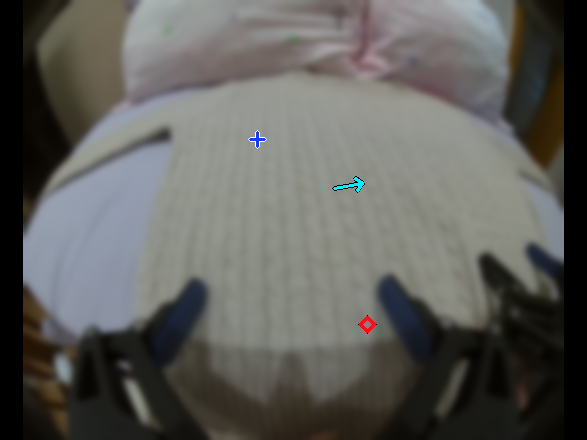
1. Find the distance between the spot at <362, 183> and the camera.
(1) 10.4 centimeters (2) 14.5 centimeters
2
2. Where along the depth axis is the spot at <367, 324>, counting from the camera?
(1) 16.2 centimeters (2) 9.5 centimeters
2
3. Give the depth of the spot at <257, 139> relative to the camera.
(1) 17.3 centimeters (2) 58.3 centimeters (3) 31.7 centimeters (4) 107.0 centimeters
1
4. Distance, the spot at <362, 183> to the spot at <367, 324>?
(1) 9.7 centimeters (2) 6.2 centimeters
1
